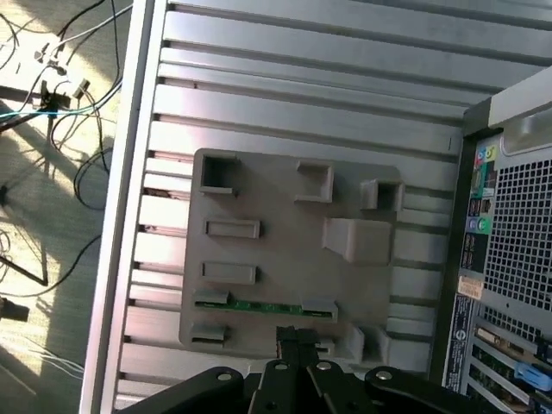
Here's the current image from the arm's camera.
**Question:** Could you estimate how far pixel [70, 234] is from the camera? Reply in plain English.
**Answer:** Pixel [70, 234] sits about 117.5 centimetres away.

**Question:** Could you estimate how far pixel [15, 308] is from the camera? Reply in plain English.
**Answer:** Pixel [15, 308] sits about 117.1 centimetres away.

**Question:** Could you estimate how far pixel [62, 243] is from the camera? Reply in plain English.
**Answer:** Pixel [62, 243] sits about 117.5 centimetres away.

